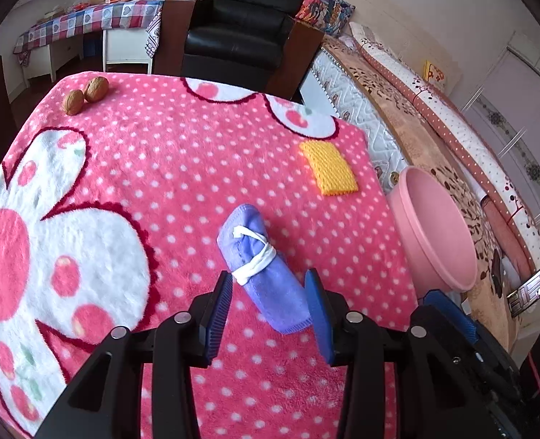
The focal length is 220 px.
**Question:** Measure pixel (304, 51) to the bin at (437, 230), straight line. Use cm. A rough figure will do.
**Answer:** The distance is about 117 cm.

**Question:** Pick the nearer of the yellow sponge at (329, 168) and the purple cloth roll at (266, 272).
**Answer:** Going with the purple cloth roll.

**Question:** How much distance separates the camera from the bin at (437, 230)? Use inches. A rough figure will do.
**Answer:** I'd say 14 in.

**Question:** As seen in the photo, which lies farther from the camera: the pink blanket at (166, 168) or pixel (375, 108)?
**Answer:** I'd go with pixel (375, 108).

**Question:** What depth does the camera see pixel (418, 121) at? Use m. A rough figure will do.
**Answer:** About 0.59 m from the camera.

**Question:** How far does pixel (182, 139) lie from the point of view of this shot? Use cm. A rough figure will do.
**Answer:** Depth: 21 cm.

